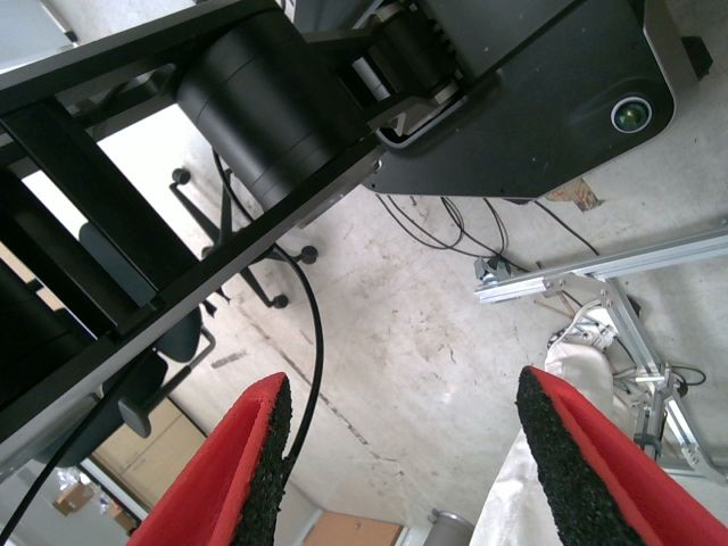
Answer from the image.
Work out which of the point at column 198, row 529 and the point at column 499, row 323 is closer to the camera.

point at column 198, row 529

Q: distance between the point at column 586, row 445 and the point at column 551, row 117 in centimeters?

72.6

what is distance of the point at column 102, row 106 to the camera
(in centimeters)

31.0

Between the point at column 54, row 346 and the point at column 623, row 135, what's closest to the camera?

point at column 54, row 346

